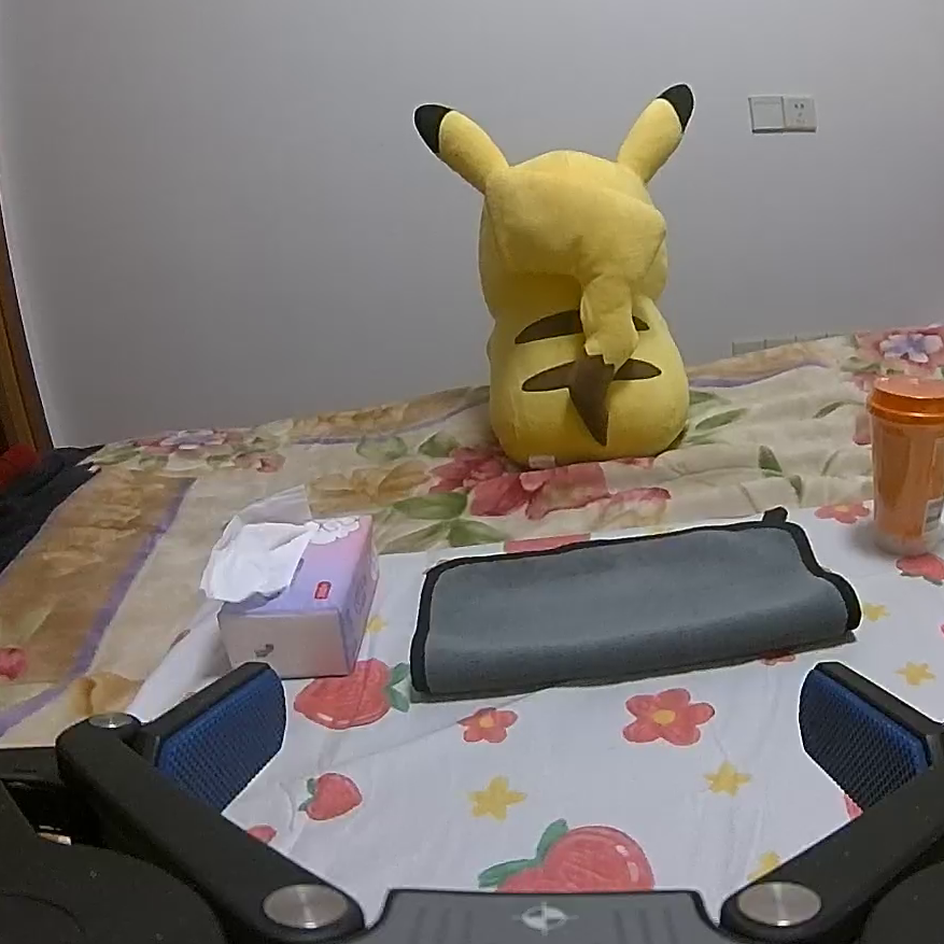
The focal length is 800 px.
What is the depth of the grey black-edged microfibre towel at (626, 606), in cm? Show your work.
True span ≈ 30.9 cm
Edges: (411, 640), (836, 574)
Span in the image = √((836 - 411)² + (640 - 574)²) = 430 px
Depth = focal length · true span / span in the image = 800 · 30.9 / 430 = 57.5 cm
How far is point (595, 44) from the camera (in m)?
1.671
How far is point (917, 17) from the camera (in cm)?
166.0
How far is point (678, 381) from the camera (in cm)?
94.3
